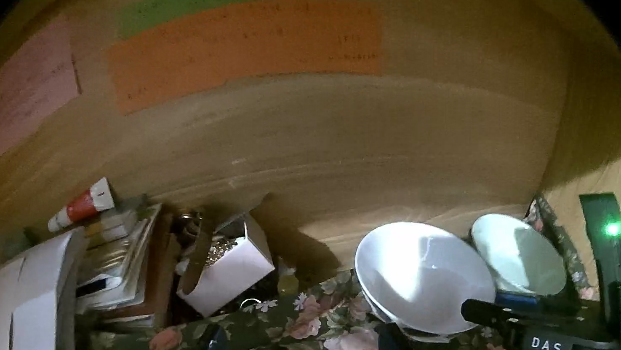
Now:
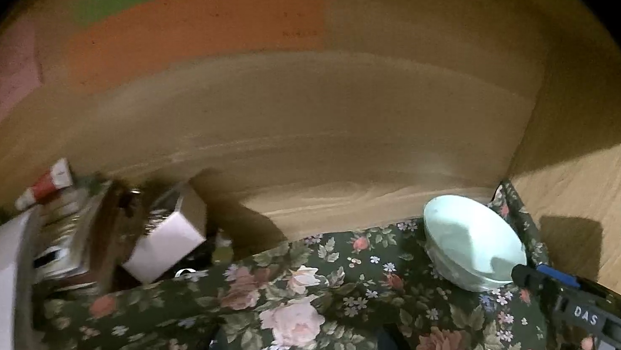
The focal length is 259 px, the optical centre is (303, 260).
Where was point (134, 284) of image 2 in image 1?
[195, 316]
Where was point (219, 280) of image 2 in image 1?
[289, 309]
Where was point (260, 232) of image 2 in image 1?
[318, 260]
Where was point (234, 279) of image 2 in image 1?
[302, 308]
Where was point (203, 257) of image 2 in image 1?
[268, 286]
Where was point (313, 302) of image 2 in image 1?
[376, 328]
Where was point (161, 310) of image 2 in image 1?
[228, 343]
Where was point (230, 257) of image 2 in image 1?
[296, 285]
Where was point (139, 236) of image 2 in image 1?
[204, 265]
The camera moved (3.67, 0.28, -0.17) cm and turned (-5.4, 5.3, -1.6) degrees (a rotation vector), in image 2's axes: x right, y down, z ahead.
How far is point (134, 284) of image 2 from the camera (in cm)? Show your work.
Same point in image 1: (195, 316)
Lens distortion: too large to triangulate
Depth by eye ≈ 18.5 cm
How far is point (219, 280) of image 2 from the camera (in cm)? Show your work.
Same point in image 1: (289, 309)
Lens distortion: small
With the camera's turn undone = (289, 309) rotated by (5.4, -5.3, 1.6) degrees = (264, 284)
Parallax in x = 264 - 219 = 45 px
Pixels from centre = 264 - 303 = -39 px
Depth = (focal length * move right - pixels from centre * move ahead) / parallax = (259 * 3.67 - (-39) * (-0.17)) / 45 = (950.53 - 6.63) / 45 = 943.9 / 45 = 21.0 cm
